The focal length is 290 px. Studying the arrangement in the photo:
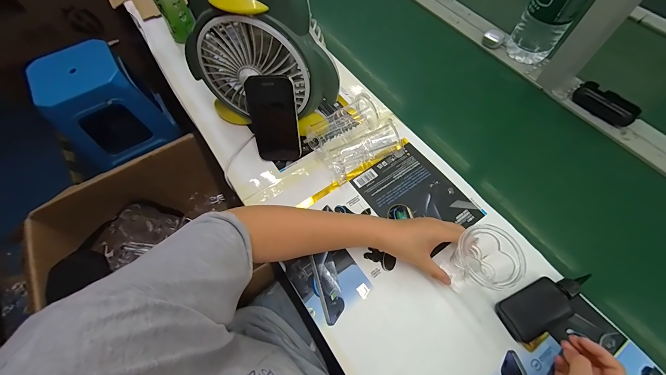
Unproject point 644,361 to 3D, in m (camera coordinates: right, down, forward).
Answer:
(0.407, 0.228, 0.378)

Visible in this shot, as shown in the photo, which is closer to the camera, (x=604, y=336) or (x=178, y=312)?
(x=178, y=312)

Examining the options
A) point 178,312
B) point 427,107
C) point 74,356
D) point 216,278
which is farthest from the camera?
point 427,107

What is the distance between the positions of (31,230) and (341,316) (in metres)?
0.730

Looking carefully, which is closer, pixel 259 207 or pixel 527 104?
pixel 259 207

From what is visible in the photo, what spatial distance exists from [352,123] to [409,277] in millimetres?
285

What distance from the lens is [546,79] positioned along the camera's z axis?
1.969ft

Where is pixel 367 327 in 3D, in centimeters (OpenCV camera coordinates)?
(4.8, 19.6, 40.4)

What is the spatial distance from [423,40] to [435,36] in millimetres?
35

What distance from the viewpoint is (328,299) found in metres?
0.422

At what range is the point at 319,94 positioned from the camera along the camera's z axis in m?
0.480

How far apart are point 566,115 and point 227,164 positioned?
806mm

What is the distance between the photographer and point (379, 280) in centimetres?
43.2

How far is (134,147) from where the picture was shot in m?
1.297

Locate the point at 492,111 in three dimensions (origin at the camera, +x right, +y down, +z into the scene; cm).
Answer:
(46.9, -22.4, 85.1)

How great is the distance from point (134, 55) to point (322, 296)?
4.988 feet

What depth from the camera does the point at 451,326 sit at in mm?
400

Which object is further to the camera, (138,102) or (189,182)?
(138,102)

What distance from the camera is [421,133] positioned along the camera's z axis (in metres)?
1.011

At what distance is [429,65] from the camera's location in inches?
34.51

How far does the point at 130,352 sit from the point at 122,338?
10 millimetres

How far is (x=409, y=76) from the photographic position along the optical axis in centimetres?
92.6

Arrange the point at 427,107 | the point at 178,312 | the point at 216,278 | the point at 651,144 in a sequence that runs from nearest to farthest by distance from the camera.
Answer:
the point at 178,312, the point at 216,278, the point at 651,144, the point at 427,107
